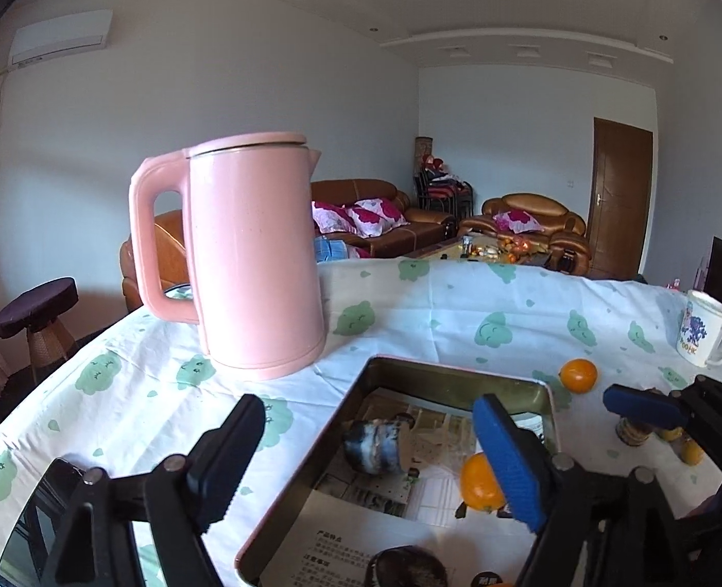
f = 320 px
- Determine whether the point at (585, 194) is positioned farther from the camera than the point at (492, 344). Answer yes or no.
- yes
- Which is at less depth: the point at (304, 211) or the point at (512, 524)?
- the point at (512, 524)
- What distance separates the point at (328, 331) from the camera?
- 0.386m
